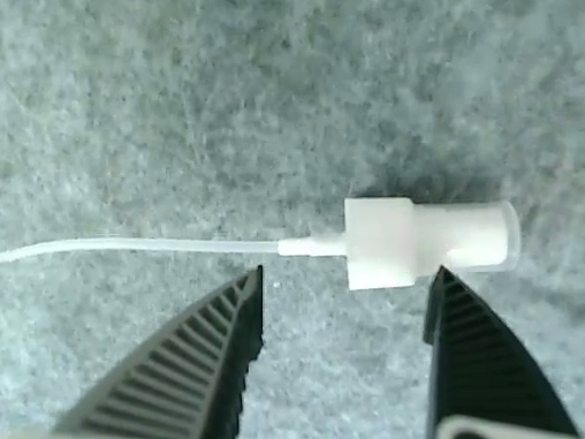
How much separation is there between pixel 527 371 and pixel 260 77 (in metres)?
0.087

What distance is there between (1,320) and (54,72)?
8.6cm

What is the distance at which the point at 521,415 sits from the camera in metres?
0.080

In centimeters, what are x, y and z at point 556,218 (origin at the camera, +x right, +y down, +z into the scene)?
(6.8, 0.0, 13.1)

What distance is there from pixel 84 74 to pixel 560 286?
0.137m

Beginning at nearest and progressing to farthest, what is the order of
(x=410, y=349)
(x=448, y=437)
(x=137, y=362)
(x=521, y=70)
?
(x=448, y=437)
(x=137, y=362)
(x=521, y=70)
(x=410, y=349)

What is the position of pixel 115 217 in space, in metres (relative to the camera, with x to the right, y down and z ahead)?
(-0.050, -0.001, 0.150)

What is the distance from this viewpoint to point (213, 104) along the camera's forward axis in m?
0.131

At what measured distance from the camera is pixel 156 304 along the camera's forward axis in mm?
161

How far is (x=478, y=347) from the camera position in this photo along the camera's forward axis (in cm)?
9.6

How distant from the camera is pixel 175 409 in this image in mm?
85

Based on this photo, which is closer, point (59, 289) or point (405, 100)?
point (405, 100)

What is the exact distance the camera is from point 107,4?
0.125 metres

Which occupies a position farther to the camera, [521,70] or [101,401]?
[521,70]

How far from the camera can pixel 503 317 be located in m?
0.146

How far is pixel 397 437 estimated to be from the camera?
0.171 metres

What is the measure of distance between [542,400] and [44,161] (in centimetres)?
13.3

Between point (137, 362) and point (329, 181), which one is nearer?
point (137, 362)

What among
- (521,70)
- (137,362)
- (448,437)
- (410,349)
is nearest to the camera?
(448,437)

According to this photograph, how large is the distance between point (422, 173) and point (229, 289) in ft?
0.184

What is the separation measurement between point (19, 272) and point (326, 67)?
11.2 centimetres

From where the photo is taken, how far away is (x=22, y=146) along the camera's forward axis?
0.475ft

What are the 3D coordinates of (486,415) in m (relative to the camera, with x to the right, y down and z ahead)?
(0.030, 0.030, 0.079)
